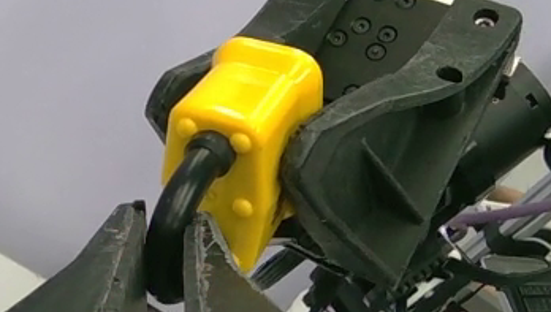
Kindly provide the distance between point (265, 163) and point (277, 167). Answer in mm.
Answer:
~8 millimeters
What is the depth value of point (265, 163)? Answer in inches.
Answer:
~5.8 inches
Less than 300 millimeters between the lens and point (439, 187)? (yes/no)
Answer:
Yes
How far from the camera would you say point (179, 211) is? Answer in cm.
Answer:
~13.4 centimeters
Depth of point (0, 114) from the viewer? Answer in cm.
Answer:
~81.1 centimeters
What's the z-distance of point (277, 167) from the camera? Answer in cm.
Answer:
~15.6 centimeters
